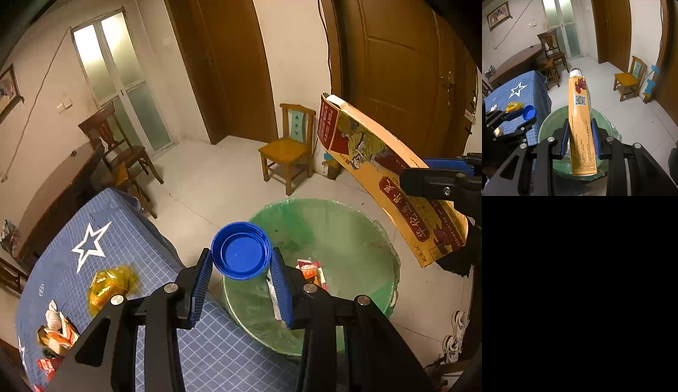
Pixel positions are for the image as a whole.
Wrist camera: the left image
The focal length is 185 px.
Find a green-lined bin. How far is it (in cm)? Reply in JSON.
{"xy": [377, 241], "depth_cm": 21.0}
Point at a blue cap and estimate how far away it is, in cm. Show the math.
Pixel: (241, 250)
Opposite edges: (233, 223), (250, 278)
Apparent span = √((250 - 233)² + (278 - 223)²) = 58 px
True span ≈ 3.8 cm
Distance from the camera = focal length · true span / apparent span = 185 · 3.8 / 58 = 12.1 cm
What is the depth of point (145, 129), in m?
1.85
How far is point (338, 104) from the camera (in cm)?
10.8
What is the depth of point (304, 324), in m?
0.06
